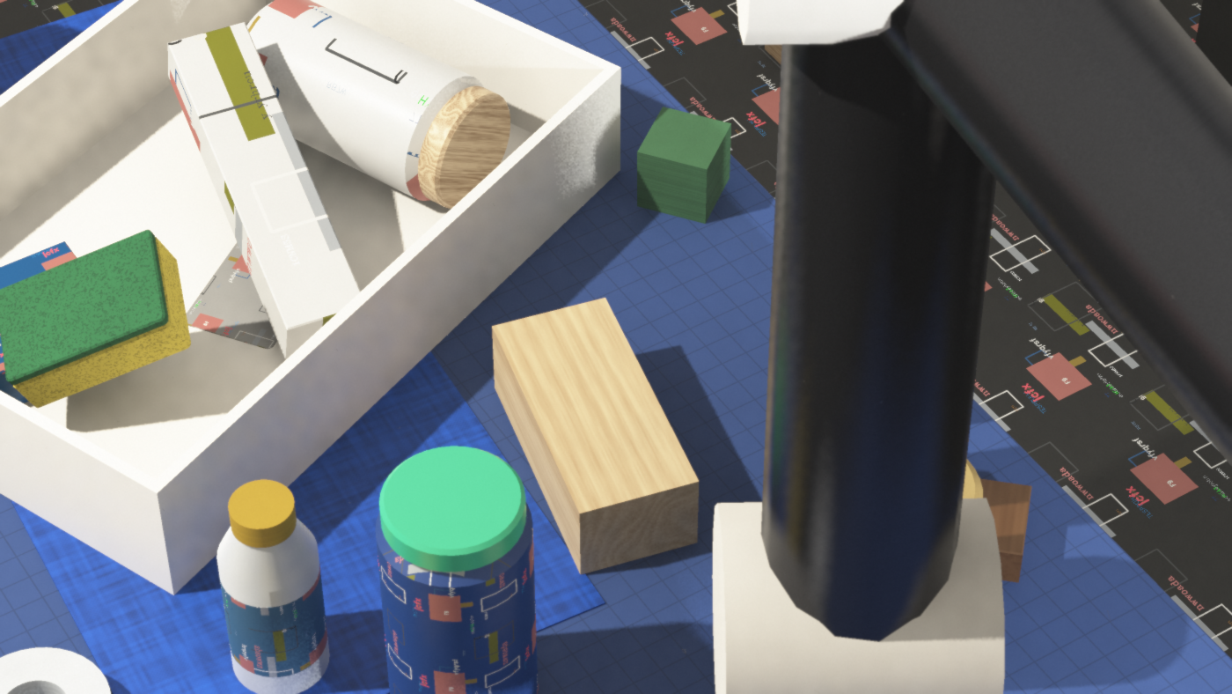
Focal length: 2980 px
between the jar at <457, 575> and the box at <261, 182> which is further from camera
=> The box
depth check: pixel <495, 607> beyond the cube at <684, 165>? Write 1 for yes and 0 for no.
=> 0
Find the distance between the block at <595, 436> and the camera.
=> 4.8 feet
What's the camera's distance to pixel <388, 348>?
=> 5.0 feet
